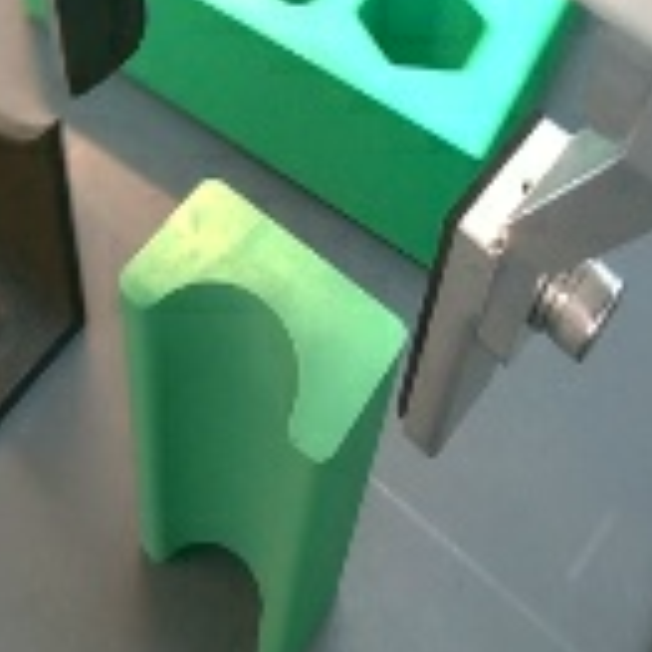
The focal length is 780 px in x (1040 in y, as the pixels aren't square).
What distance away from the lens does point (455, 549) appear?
0.267m

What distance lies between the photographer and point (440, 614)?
256mm

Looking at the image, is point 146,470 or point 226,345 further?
point 146,470

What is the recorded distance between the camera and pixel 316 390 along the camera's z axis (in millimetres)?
168

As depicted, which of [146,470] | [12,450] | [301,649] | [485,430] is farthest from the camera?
[485,430]

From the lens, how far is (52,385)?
0.275 metres

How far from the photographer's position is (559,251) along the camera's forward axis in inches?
4.10

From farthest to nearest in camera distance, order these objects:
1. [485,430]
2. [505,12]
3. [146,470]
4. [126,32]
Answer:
[505,12]
[485,430]
[146,470]
[126,32]

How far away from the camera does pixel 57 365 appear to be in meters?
0.280

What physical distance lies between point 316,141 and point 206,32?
0.057 metres

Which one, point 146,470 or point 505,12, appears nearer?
point 146,470

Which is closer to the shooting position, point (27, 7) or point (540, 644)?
point (540, 644)

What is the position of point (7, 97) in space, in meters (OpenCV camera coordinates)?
(-0.147, -0.080, 0.344)

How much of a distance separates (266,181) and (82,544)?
0.147 m

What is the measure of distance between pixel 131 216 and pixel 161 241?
0.145 m

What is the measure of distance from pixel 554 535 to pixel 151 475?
0.463 ft

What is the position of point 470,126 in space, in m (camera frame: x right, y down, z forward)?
(0.051, -0.054, 0.293)

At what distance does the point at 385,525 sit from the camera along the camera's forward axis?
26.9 centimetres

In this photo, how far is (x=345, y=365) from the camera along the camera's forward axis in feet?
0.563

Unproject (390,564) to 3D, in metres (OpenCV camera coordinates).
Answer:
(0.021, 0.060, 0.262)

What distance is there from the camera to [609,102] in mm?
98

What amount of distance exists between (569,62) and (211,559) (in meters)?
0.266
